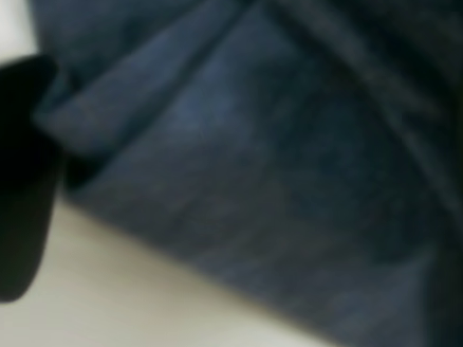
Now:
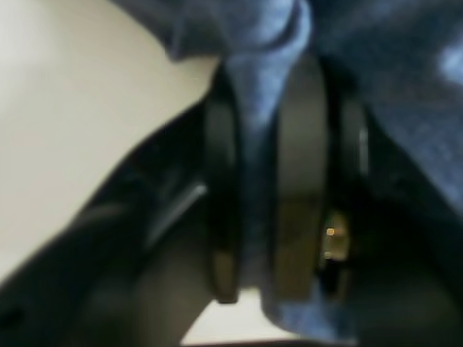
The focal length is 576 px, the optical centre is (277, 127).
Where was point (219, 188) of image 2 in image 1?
moved
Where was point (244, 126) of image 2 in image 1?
moved
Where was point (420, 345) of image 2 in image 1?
on the gripper
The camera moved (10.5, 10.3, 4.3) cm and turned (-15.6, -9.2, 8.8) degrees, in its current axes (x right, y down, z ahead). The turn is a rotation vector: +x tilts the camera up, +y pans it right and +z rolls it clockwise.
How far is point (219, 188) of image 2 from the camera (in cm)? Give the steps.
Same point in image 1: it moved, so can't triangulate
Depth ≈ 8.8 cm
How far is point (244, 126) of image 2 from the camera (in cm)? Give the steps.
Same point in image 1: it moved, so can't triangulate
Depth ≈ 9.2 cm
